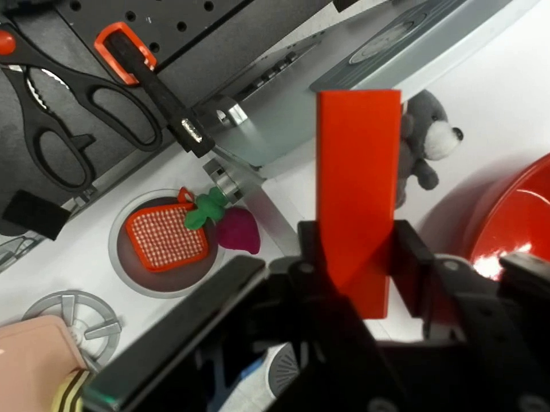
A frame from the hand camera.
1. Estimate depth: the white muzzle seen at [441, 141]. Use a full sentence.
The estimated depth of the white muzzle seen at [441, 141] from the camera is 203 millimetres.
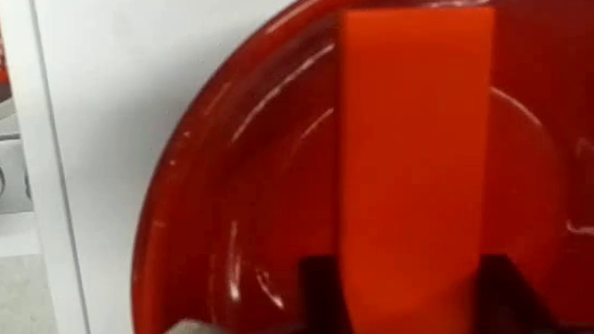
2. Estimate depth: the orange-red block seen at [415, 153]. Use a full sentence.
The estimated depth of the orange-red block seen at [415, 153] from the camera is 155 millimetres.
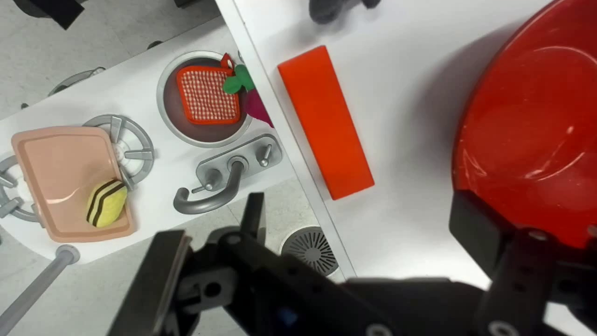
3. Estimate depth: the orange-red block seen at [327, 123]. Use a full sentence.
The estimated depth of the orange-red block seen at [327, 123] from the camera is 209 millimetres.
